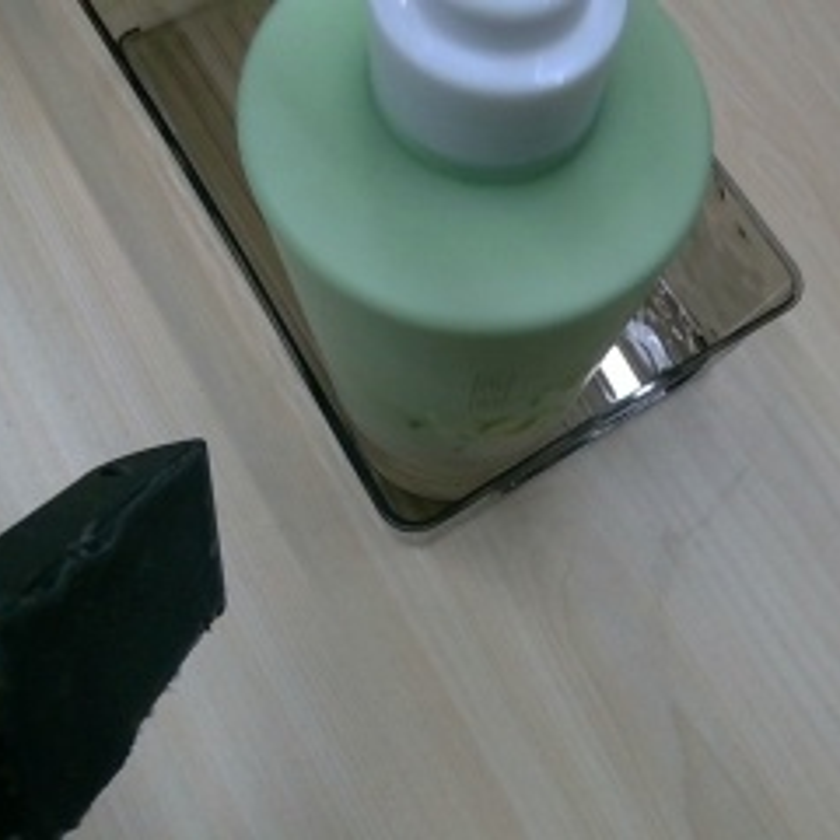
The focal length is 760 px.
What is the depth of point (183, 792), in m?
0.260
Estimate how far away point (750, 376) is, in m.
0.322
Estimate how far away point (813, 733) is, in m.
0.287
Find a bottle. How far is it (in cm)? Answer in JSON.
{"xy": [477, 131], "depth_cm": 10.3}
